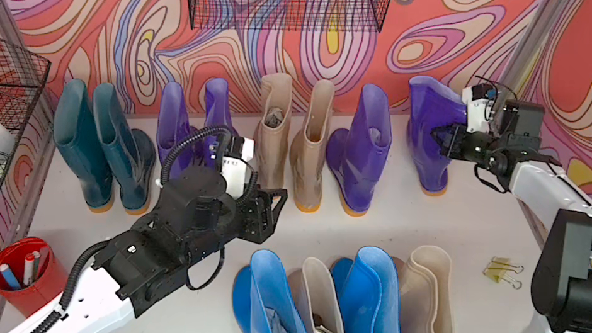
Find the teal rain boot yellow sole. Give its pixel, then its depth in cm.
(82, 148), 83.4 cm
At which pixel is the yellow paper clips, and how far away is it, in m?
(503, 265), 0.932 m
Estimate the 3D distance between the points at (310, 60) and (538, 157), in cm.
57.7
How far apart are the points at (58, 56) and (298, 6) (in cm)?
58.8
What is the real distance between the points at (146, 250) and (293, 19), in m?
0.733
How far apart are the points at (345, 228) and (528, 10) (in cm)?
64.2
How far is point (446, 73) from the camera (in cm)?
117.7
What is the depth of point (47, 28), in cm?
105.5
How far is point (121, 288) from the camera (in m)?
0.481
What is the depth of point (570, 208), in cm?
53.9
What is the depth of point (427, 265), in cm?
67.2
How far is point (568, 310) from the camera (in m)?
0.513
